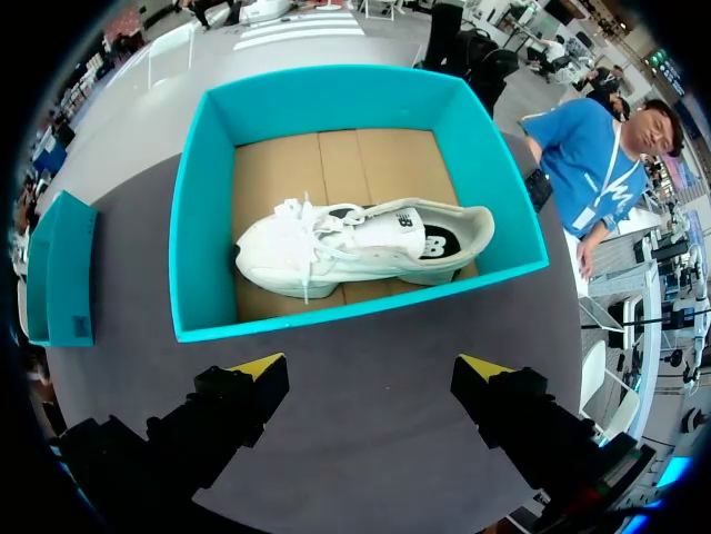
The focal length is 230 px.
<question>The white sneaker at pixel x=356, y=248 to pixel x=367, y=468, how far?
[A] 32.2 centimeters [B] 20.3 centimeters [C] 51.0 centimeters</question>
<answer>A</answer>
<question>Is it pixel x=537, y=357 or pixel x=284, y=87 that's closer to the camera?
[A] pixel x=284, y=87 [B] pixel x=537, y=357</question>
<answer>A</answer>
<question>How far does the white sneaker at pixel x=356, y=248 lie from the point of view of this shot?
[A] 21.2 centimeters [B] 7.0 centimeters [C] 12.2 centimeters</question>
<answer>A</answer>
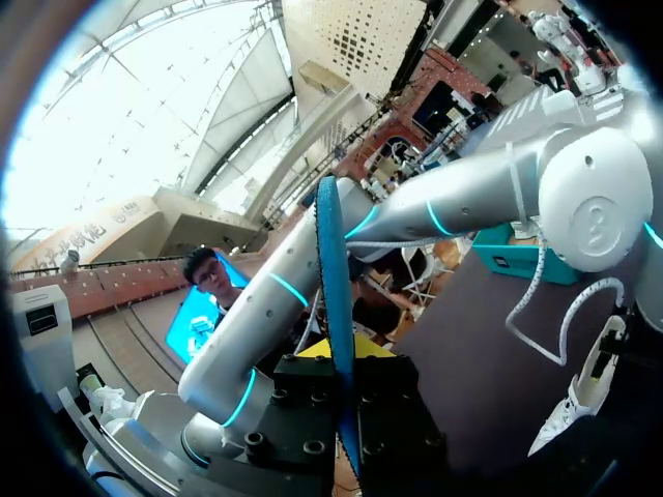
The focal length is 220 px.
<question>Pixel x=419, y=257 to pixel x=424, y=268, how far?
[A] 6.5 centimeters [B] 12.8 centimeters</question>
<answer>B</answer>
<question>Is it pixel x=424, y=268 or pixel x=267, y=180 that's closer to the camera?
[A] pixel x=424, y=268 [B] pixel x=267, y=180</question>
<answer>A</answer>
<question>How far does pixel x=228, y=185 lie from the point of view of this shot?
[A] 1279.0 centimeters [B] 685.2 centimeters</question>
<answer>B</answer>
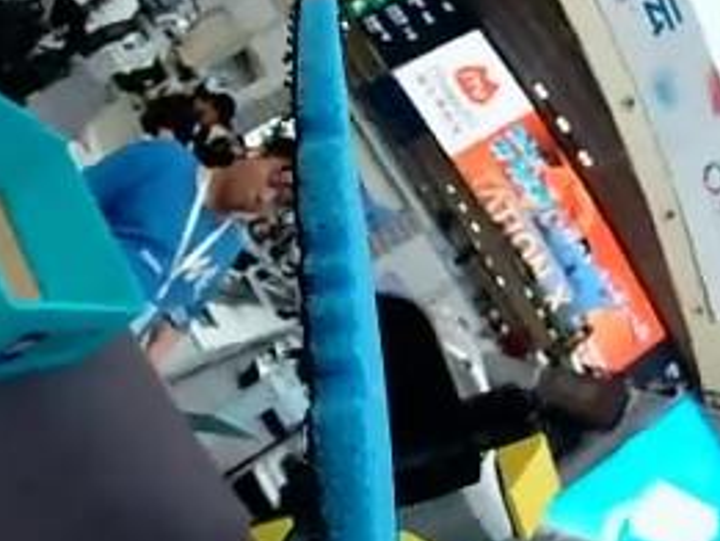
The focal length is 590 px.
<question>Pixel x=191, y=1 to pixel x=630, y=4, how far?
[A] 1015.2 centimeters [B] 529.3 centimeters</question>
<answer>B</answer>
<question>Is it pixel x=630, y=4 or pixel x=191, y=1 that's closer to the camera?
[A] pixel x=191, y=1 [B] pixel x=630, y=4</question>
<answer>B</answer>
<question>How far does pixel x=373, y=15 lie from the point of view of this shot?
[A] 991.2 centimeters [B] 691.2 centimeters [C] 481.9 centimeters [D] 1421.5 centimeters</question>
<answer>B</answer>
